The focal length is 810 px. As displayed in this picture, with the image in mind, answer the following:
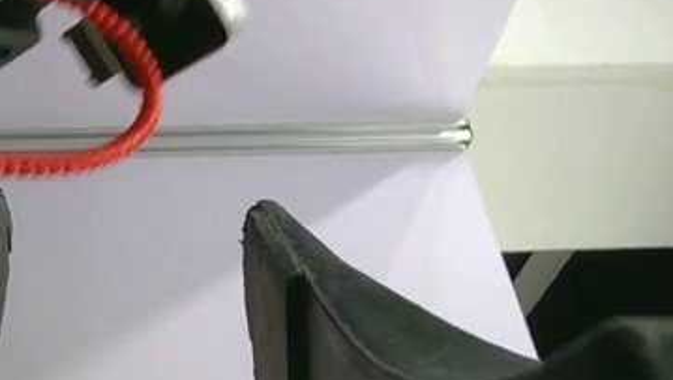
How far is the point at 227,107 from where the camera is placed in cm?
101.8

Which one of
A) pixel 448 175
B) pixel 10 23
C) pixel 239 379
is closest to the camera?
pixel 10 23

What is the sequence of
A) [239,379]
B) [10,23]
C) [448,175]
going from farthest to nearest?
[448,175] → [239,379] → [10,23]

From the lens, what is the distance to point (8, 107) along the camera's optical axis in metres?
0.944

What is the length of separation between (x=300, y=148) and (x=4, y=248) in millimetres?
940

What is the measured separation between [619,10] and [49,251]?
44.86 inches

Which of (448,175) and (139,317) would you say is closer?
(139,317)

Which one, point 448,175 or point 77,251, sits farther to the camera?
point 448,175

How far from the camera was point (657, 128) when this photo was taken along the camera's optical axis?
1639mm

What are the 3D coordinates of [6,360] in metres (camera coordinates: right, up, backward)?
(-0.352, -0.186, -0.828)

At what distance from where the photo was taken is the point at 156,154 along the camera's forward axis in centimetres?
103.3

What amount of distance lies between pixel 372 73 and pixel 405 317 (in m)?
0.942

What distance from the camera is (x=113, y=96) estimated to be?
3.162 feet

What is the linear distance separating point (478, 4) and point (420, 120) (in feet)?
0.653

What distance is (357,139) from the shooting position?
1089mm

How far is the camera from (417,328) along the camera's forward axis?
8.9cm

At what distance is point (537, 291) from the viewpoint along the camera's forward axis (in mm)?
3350

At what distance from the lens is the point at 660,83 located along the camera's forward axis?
154.4cm

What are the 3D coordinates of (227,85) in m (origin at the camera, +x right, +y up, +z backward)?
(-0.134, 0.129, -0.985)

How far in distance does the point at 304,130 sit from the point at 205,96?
147 millimetres

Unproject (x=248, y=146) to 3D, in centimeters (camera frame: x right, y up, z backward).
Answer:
(-11.7, 5.6, -105.7)

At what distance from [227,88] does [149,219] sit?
0.622ft
